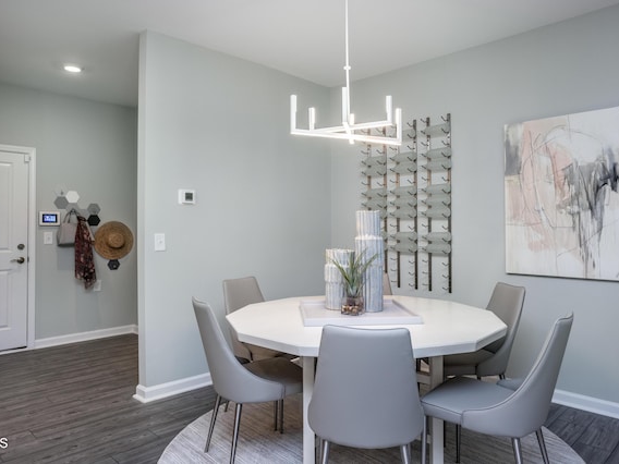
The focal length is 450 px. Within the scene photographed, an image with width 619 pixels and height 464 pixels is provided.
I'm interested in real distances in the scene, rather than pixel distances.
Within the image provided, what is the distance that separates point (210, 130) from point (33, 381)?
2.39m

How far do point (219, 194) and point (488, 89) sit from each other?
2226mm

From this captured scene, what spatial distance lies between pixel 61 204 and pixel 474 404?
14.6 feet

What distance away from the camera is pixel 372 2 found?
278 cm

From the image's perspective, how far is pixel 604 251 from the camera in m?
2.82

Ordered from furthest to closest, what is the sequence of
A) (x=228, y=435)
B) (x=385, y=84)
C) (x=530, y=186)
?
(x=385, y=84), (x=530, y=186), (x=228, y=435)

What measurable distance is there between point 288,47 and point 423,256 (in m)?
2.01

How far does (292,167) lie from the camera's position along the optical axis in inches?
165

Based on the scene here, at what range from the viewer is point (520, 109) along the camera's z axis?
3.23 m

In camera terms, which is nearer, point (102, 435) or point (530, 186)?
point (102, 435)

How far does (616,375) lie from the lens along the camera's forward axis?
281 centimetres

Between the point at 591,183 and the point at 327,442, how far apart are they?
2345mm

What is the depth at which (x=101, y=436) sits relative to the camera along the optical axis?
2607 mm

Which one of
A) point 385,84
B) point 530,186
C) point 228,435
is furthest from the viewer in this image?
point 385,84

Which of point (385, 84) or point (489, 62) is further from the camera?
point (385, 84)

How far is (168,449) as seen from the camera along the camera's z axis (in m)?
2.43

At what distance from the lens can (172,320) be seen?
132 inches

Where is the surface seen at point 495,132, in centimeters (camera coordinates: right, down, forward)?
(139, -75, 337)

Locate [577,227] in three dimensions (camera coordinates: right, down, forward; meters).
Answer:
(1.75, -0.03, 2.93)

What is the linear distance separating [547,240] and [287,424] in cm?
211

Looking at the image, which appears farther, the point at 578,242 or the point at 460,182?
the point at 460,182

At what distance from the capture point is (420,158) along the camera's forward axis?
12.5 ft

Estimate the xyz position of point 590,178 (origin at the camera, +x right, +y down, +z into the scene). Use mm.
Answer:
(1804, -347, 2873)
